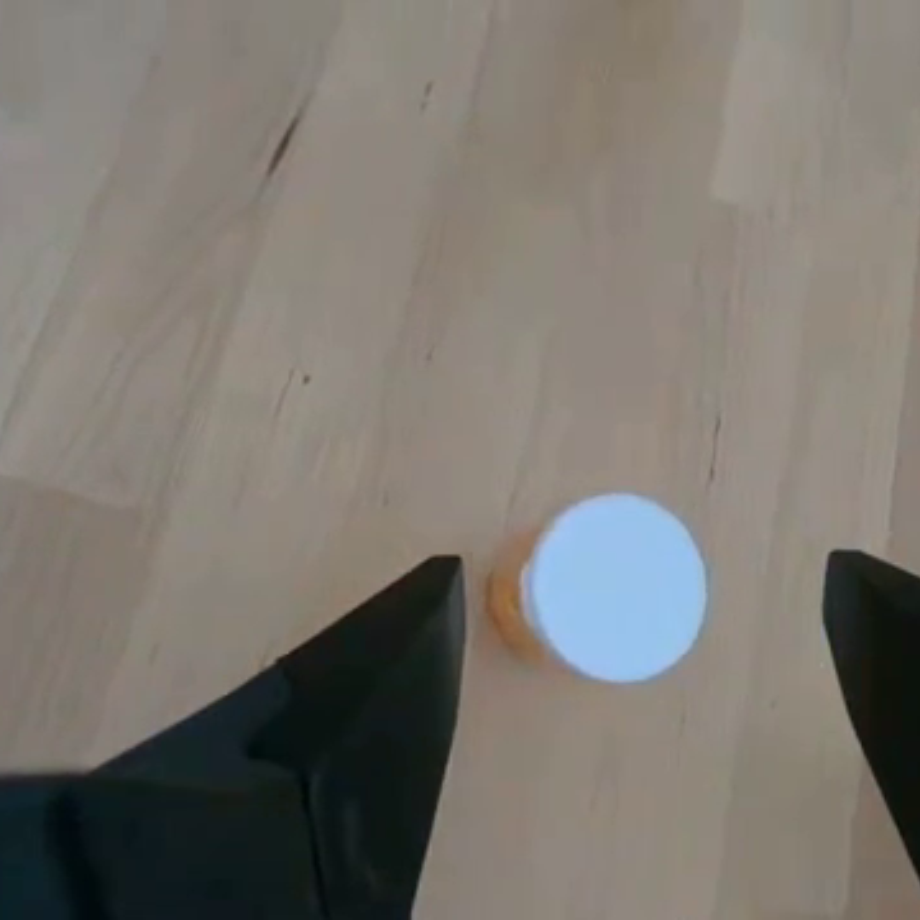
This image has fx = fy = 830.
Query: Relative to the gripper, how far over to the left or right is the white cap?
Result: left 0.1 centimetres
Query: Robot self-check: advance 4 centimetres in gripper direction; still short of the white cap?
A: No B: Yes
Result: B
